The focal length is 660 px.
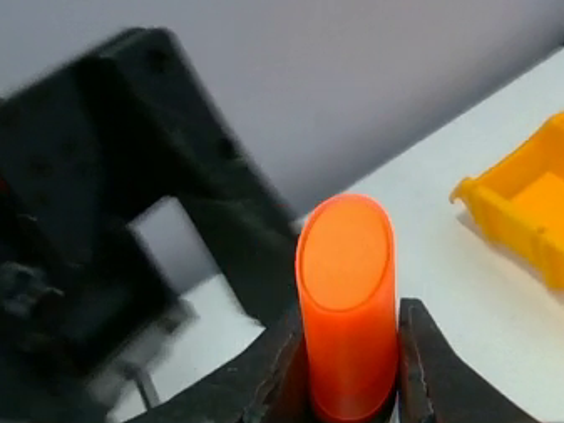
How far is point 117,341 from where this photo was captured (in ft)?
0.730

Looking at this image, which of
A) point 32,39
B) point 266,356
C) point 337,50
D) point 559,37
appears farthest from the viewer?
point 559,37

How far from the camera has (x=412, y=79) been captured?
2.653ft

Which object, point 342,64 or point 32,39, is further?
point 342,64

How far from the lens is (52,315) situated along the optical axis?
0.207m

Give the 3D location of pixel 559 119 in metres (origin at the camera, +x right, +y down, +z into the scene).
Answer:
(0.272, -0.091, 0.614)

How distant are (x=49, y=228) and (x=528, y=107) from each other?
685 millimetres

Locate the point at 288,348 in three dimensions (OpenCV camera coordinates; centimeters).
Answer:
(0.1, 2.3, 11.3)

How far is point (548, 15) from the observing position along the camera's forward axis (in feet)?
2.799

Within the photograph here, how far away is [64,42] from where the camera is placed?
2.082 feet

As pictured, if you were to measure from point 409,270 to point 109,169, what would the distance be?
489 mm

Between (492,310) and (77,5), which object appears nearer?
(492,310)

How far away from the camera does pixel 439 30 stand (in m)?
0.791

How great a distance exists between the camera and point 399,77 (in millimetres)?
799

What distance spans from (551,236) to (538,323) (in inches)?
3.37

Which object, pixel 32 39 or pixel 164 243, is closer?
pixel 32 39

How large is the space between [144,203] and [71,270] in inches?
1.17

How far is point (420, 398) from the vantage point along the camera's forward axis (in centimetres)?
8.8

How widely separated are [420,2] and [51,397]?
0.680m

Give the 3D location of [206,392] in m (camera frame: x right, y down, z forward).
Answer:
(-0.010, 0.025, 0.092)

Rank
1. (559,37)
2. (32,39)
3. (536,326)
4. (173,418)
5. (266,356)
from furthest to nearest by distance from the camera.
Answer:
(559,37) > (32,39) > (536,326) > (266,356) > (173,418)

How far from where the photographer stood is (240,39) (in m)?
0.698

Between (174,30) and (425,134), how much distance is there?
0.354 metres
